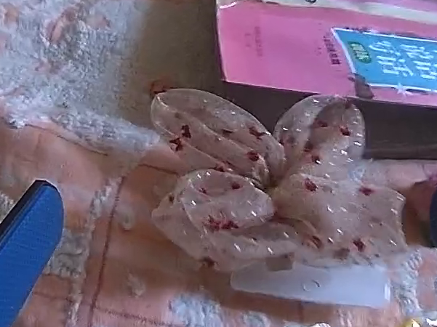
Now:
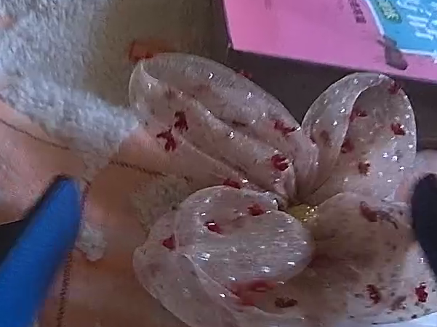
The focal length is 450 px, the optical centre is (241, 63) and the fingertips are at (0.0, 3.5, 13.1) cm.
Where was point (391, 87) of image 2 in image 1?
[346, 103]
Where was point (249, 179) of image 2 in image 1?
[234, 169]
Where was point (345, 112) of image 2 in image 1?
[307, 122]
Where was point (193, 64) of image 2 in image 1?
[193, 94]
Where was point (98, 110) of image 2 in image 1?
[129, 129]
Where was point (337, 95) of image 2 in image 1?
[301, 111]
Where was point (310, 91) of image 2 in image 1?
[282, 109]
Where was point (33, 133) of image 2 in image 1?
[81, 144]
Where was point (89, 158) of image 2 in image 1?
[124, 161]
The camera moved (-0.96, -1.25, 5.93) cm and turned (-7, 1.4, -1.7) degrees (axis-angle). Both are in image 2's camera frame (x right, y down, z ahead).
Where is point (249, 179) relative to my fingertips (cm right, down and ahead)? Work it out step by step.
In image 1: (234, 169)
Lens distortion: small
With the camera's turn undone = (234, 169) rotated by (7, -1.4, 1.7) degrees = (221, 112)
Parallax in y = 112 - 179 = -67 px
Pixels from centre = 112 - 63 = 49 px
Depth = (focal length · move down - pixels from centre · move ahead) / parallax = (450 · (-1.25) - 49 · 5.93) / (-67) = (-562.5 - 290.57) / (-67) = -853.07 / (-67) = 12.7 cm
Right of the camera = (x - centre x) · depth / focal length = (249 - 241) · 12.7 / 450 = 0.2 cm
Down from the camera = (y - centre y) · depth / focal length = (179 - 63) · 12.7 / 450 = 3.3 cm
From the fingertips = (right, down, depth) - fingertips = (0.2, 3.3, 12.7) - (0.0, 3.5, 13.1) = (0.2, -0.2, -0.4) cm
Between the fingers? yes
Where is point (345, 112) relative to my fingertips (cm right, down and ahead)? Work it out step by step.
In image 1: (307, 122)
Lens distortion: small
With the camera's turn undone = (307, 122) rotated by (7, -1.4, 1.7) degrees = (294, 68)
Parallax in x = 294 - 345 = -51 px
Pixels from centre = 294 - 241 = 53 px
Depth = (focal length · move right - pixels from centre · move ahead) / parallax = (450 · (-0.96) - 53 · 5.93) / (-51) = (-432 - 314.29) / (-51) = -746.29 / (-51) = 14.6 cm
Right of the camera = (x - centre x) · depth / focal length = (345 - 241) · 14.6 / 450 = 3.4 cm
Down from the camera = (y - centre y) · depth / focal length = (112 - 63) · 14.6 / 450 = 1.6 cm
From the fingertips = (right, down, depth) - fingertips = (3.4, 1.6, 14.6) - (0.0, 3.5, 13.1) = (3.4, -1.9, 1.5) cm
Between the fingers? no
